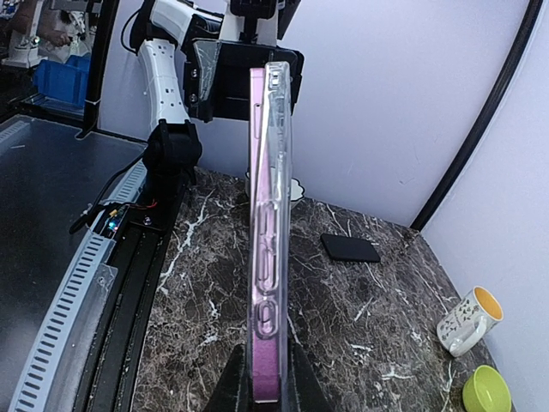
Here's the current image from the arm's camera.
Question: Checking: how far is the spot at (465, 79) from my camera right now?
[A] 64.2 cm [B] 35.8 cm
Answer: A

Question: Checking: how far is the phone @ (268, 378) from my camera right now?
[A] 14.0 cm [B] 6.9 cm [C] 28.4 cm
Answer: B

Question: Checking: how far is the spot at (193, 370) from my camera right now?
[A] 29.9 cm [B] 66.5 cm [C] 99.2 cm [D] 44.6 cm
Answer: A

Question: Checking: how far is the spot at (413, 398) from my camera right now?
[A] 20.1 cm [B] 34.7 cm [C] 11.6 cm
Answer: B

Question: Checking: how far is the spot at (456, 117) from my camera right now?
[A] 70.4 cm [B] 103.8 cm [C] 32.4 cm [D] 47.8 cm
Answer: A

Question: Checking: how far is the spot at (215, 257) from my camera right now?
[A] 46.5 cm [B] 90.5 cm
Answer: A

